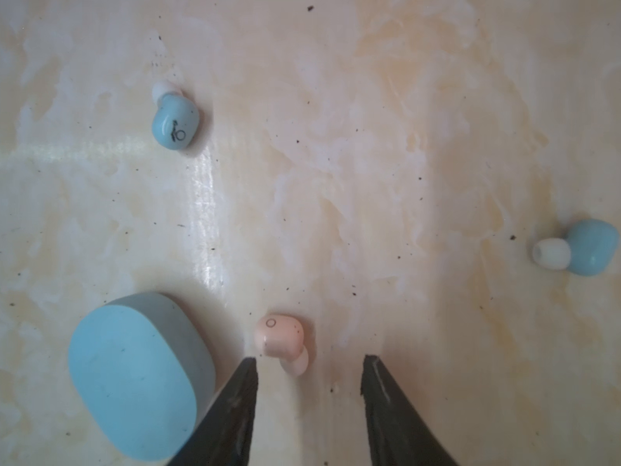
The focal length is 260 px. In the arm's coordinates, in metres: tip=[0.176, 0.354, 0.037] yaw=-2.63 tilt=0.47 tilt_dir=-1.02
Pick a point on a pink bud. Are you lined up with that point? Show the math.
Pink bud: at (280, 336)
Going straight down, the gripper lands at: (310, 344)
Gap right in the picture ~ -0.013 m
Gap up in the picture ~ 0.005 m
Picture right, in the arm's axes = (cos(yaw), sin(yaw)) = (cos(-2.63), sin(-2.63)) = (-0.872, -0.490)
Picture up, in the arm's axes = (-sin(yaw), cos(yaw)) = (0.490, -0.872)
Move = gap right * picture right + gap up * picture up = -0.013 * (-0.872, -0.490) + 0.005 * (0.490, -0.872) = (0.014, 0.002) m
Goal = tip + move = (0.176, 0.354) + (0.014, 0.002) = (0.190, 0.356) m
Distance to move = sqrt(0.014**2 + 0.002**2) = 0.014 m
Lined up (within 0.02 m)? 0.014 < 0.02, so yes
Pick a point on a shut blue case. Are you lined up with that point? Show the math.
Shut blue case: at (138, 374)
Going straight down, the gripper lands at: (310, 344)
Gap right in the picture ~ -0.064 m
Gap up in the picture ~ -0.001 m
Picture right, in the arm's axes = (cos(yaw), sin(yaw)) = (cos(-2.63), sin(-2.63)) = (-0.872, -0.490)
Picture up, in the arm's axes = (-sin(yaw), cos(yaw)) = (0.490, -0.872)
Move = gap right * picture right + gap up * picture up = -0.064 * (-0.872, -0.490) + (-0.001) * (0.490, -0.872) = (0.055, 0.032) m
Goal = tip + move = (0.176, 0.354) + (0.055, 0.032) = (0.231, 0.386) m
Distance to move = sqrt(0.055**2 + 0.032**2) = 0.064 m
Lined up (within 0.02 m)? 0.064 >= 0.02, so no
